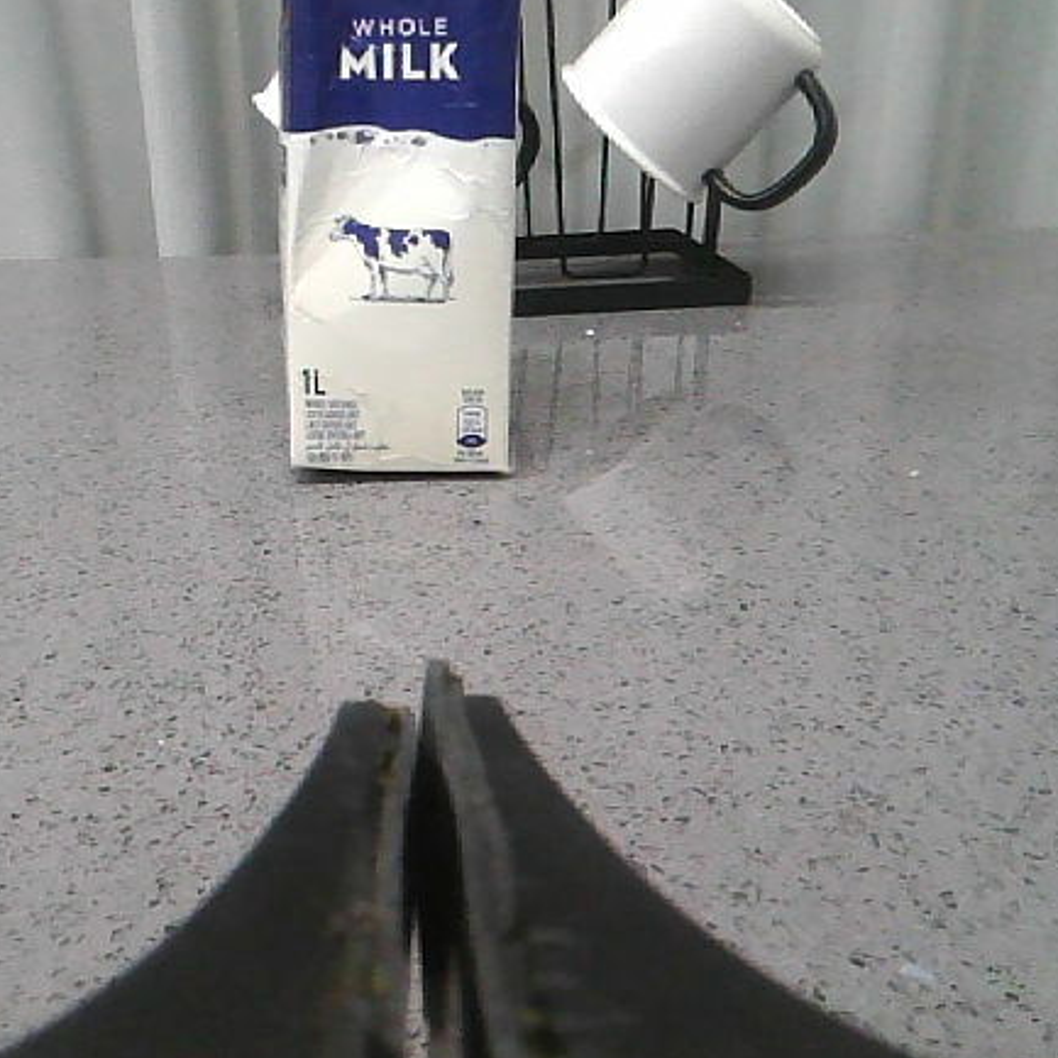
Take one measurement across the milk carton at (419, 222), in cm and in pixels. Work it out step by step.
Actual size ≈ 7.3 cm
Opposite edges: (279, 220), (513, 225)
Apparent size = √((513 − 279)² + (225 − 220)²) = 234 px
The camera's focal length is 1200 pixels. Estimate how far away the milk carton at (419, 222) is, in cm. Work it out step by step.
Depth = focal length × actual size / apparent size = 1200 × 7.3 / 234 = 37.4 cm
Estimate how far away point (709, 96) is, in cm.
54.0
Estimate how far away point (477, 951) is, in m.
0.076
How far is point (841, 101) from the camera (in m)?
0.764
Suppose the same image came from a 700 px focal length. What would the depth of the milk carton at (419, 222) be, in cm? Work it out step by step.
Depth = focal length × actual size / apparent size = 700 × 7.3 / 234 = 21.8 cm
